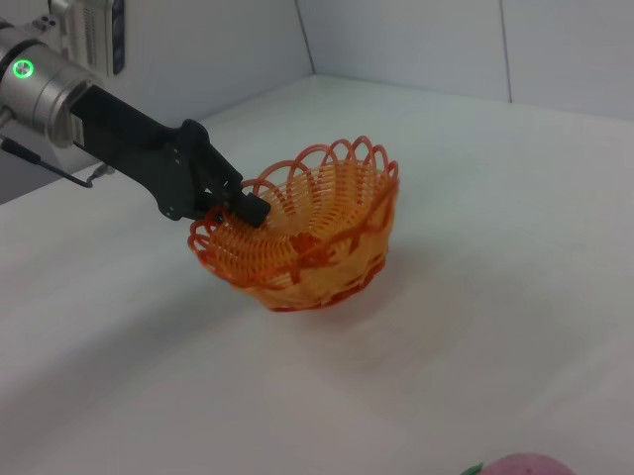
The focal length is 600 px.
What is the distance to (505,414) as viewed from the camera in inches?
10.98

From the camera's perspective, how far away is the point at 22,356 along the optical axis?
17.11 inches

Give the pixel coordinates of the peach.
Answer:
(520, 465)

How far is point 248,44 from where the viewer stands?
2.851 feet

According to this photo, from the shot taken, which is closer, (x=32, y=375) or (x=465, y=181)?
(x=32, y=375)

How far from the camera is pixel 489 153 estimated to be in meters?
0.524

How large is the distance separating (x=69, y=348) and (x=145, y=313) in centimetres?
5.5

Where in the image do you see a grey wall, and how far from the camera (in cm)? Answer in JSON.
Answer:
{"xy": [416, 41], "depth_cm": 69.3}

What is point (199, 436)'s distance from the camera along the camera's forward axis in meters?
0.318

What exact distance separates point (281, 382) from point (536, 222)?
205 millimetres

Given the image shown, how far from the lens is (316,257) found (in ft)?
1.067

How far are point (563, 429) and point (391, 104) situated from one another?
0.508 m

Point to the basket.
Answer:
(317, 238)

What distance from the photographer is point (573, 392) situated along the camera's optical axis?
0.280 metres

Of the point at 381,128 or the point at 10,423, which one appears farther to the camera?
the point at 381,128

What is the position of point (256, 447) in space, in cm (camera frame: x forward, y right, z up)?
(30.1, -3.4, -10.4)

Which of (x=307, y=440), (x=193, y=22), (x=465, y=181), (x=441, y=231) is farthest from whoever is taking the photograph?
(x=193, y=22)

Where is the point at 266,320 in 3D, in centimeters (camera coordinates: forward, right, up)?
(39.4, -3.7, -5.4)

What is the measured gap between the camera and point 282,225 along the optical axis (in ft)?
1.346

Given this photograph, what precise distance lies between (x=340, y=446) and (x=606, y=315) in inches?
6.11
